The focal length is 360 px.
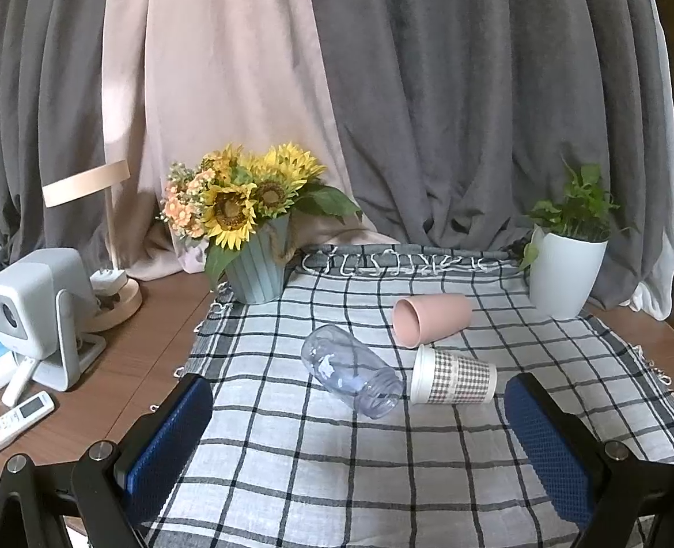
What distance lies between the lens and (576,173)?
1.747ft

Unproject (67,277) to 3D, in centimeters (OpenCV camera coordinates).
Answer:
(-39.6, 0.4, 40.9)

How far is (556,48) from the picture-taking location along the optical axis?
450 mm

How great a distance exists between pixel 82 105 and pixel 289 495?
2.861ft

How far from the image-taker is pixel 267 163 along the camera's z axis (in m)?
0.543

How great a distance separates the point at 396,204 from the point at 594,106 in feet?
1.459

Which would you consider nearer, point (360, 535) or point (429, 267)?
point (360, 535)

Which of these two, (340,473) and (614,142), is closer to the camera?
(340,473)

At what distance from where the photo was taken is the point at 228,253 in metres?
0.499

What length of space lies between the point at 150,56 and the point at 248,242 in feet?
1.503

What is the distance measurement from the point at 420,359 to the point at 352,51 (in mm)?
534

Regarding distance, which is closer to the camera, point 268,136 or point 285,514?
point 285,514

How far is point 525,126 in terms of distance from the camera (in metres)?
0.583

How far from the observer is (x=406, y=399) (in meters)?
0.412

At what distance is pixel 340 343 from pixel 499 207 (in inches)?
16.86

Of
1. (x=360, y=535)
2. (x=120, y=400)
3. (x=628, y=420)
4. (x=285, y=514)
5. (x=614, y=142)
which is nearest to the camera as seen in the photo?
(x=360, y=535)

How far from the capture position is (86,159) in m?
0.671

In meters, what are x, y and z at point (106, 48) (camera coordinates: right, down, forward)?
(-0.504, -0.480, 0.523)

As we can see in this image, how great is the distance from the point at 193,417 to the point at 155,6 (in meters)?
0.780

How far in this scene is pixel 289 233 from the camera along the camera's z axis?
2.004 ft

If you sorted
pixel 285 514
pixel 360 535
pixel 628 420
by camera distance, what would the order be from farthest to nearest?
1. pixel 628 420
2. pixel 285 514
3. pixel 360 535

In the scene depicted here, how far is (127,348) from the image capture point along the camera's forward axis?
518 mm

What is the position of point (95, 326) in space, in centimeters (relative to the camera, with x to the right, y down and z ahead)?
(-45.2, 9.6, 54.3)
